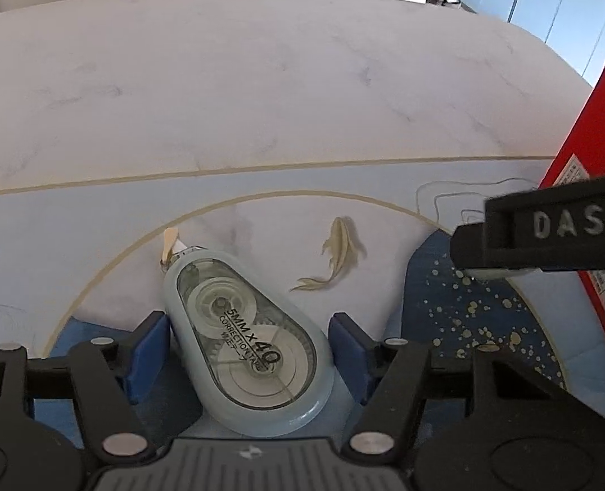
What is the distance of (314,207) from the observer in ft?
0.732

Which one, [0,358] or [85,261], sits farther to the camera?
[85,261]

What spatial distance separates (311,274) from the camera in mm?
198

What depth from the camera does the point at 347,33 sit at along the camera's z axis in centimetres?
36.0

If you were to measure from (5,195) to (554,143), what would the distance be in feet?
1.332

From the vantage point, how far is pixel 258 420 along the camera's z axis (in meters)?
0.124

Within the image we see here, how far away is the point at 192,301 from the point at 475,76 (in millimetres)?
336

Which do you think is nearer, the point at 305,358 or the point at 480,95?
the point at 305,358

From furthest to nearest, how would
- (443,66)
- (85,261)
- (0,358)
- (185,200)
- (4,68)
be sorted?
(443,66) → (4,68) → (185,200) → (85,261) → (0,358)

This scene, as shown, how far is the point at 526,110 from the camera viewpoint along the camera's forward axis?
33.0 cm

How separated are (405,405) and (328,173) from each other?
0.590 feet

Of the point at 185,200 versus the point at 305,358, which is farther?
the point at 185,200

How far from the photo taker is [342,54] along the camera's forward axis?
1.087ft

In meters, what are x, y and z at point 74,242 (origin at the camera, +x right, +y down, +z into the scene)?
(-0.112, 0.000, 0.188)

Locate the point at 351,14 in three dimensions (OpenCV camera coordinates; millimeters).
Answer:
(57, -237, 391)

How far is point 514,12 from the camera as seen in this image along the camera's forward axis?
2.050m

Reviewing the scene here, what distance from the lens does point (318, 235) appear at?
0.213 m

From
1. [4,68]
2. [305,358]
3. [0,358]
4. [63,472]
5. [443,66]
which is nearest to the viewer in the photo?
[63,472]

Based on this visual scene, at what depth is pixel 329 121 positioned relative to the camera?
0.885 ft

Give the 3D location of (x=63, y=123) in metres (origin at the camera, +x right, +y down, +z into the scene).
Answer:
(-0.157, -0.080, 0.239)

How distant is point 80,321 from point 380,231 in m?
0.154

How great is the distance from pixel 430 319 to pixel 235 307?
95 millimetres

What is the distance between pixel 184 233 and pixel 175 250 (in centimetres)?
2.1
